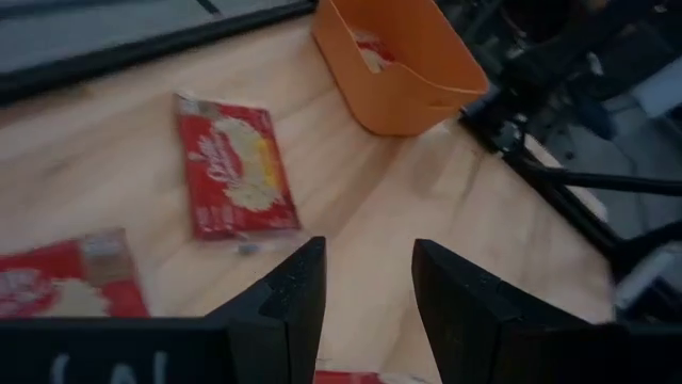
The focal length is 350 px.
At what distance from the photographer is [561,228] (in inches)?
25.15

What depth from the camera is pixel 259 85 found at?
433 mm

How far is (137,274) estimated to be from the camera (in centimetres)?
25.8

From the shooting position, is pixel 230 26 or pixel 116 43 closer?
pixel 116 43

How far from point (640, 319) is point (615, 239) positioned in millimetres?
167

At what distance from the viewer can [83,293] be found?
0.23 metres

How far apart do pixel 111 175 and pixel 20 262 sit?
9.3 cm

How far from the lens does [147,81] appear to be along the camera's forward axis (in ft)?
1.16

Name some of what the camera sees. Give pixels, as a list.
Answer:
- packet (373, 48)
- orange basket (400, 64)

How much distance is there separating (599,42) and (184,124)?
613 millimetres

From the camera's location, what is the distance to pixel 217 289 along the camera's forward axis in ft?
0.93

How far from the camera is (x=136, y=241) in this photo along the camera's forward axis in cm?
27.2

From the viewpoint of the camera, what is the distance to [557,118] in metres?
3.16

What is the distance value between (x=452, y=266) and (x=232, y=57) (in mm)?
436

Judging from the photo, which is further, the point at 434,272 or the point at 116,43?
the point at 116,43

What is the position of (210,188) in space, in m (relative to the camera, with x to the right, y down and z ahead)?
(-0.117, -0.006, 0.304)

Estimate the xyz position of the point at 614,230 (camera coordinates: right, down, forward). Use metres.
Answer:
(0.558, 0.073, 0.702)

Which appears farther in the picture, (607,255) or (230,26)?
(607,255)
